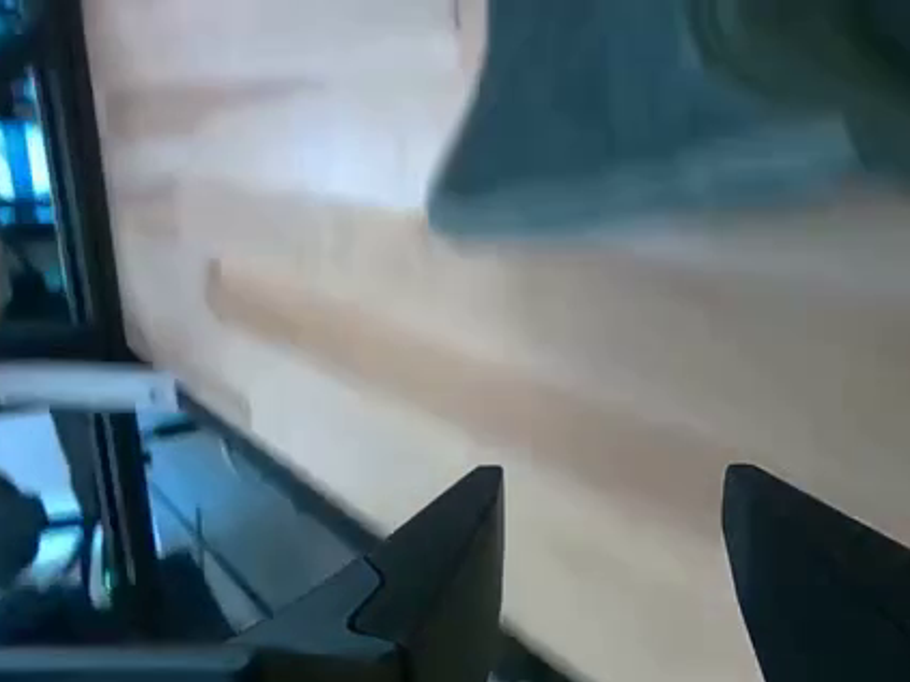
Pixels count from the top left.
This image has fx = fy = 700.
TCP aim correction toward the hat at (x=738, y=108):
right 0.03 m; up 0.06 m
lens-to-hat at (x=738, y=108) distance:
0.15 m
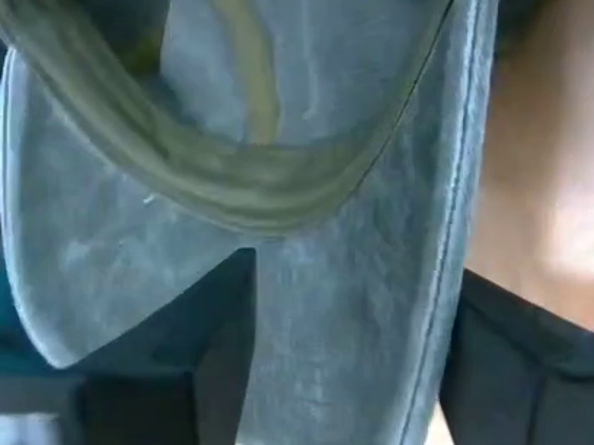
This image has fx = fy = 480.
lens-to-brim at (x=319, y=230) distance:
0.10 m
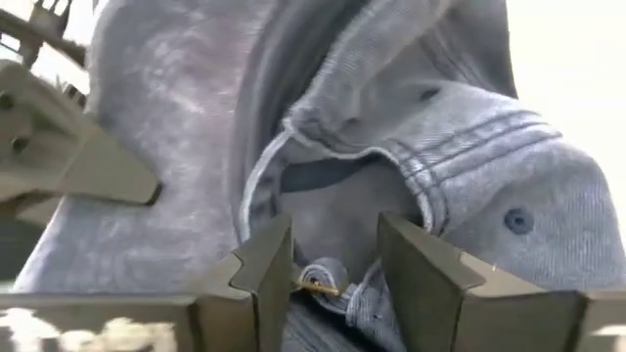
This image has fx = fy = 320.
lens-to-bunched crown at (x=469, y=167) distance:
0.10 m
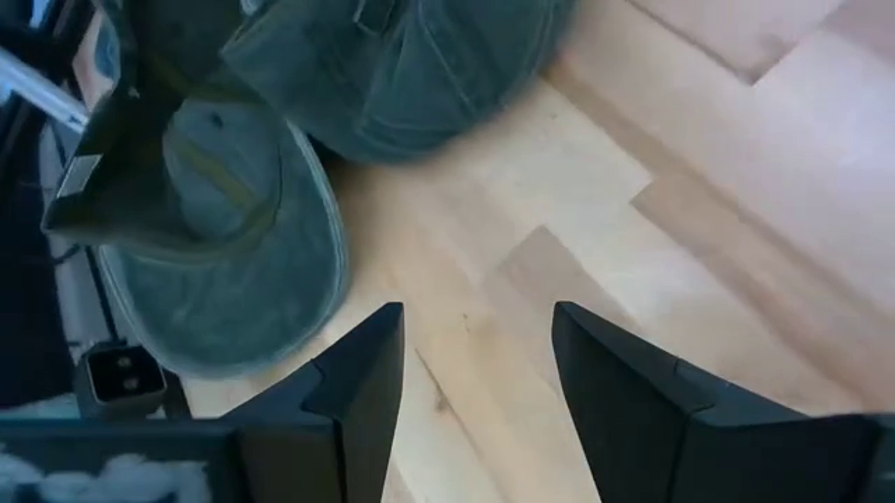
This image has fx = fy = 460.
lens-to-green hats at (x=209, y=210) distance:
0.31 m
